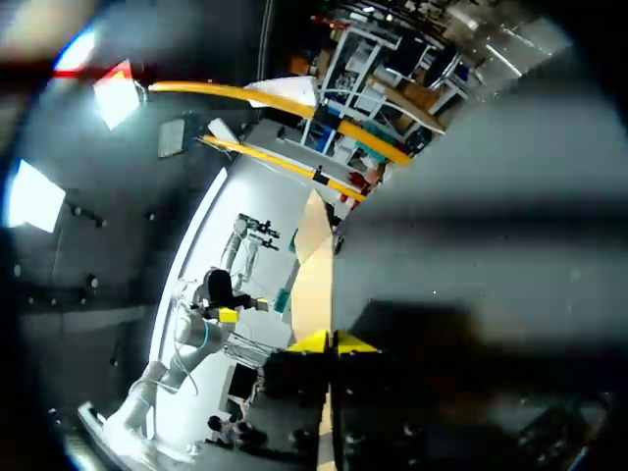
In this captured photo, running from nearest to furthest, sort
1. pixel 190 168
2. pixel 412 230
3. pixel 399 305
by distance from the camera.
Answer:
pixel 399 305, pixel 412 230, pixel 190 168

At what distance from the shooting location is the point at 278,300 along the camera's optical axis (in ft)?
9.045

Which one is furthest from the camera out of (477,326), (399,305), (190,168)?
(190,168)

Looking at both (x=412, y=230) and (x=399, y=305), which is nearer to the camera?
(x=399, y=305)

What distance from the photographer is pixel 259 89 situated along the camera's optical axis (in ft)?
1.508

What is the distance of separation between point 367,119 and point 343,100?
1.311 feet

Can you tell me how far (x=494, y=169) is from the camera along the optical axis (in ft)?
0.490

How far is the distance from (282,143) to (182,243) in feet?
7.795

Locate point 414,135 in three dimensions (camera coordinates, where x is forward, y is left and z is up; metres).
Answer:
(2.122, -1.082, 1.463)

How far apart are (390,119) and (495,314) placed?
2.954 metres

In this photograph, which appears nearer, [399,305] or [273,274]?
[399,305]

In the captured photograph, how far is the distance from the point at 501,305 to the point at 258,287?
3144mm

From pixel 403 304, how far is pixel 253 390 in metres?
1.855

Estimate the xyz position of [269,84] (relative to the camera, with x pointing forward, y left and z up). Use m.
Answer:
(0.444, 0.176, 0.500)

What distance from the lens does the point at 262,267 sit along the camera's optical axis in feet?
9.985

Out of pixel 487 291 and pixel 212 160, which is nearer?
pixel 487 291

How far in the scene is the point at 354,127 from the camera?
49.5 centimetres

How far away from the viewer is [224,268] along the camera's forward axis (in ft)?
4.153

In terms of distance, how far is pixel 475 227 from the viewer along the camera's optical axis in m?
0.161

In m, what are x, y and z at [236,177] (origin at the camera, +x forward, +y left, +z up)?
(3.210, 1.617, 1.329)

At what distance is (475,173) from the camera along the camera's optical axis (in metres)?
0.179

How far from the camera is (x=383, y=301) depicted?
0.903ft

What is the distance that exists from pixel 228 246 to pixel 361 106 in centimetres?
229.2
